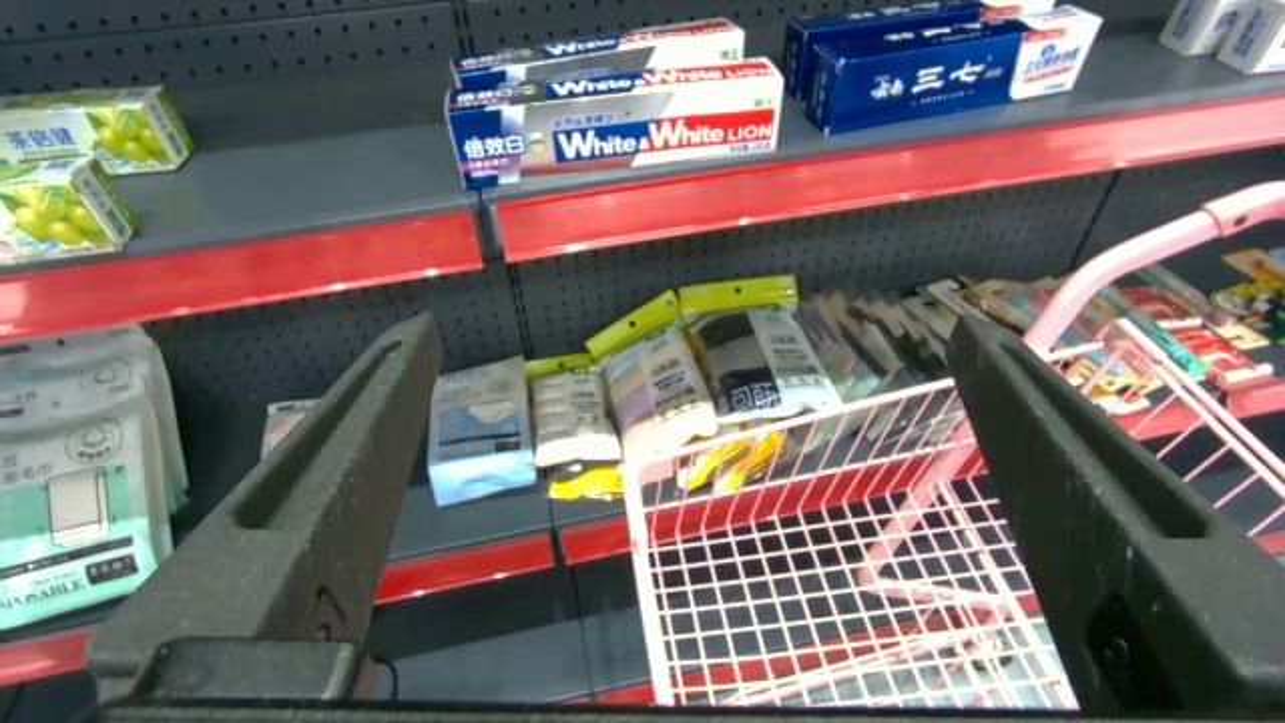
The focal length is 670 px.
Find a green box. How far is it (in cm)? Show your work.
Pixel: (65, 213)
Edges: (58, 158), (69, 254)
Size in the image = √((69 - 58)² + (254 - 158)²) = 97 px
Real size ≈ 5.6 cm
Distance from the camera = focal length × real size / size in the image = 670 × 5.6 / 97 = 38.7 cm
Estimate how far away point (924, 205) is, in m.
0.93
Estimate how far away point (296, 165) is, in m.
0.50
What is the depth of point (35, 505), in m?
0.69
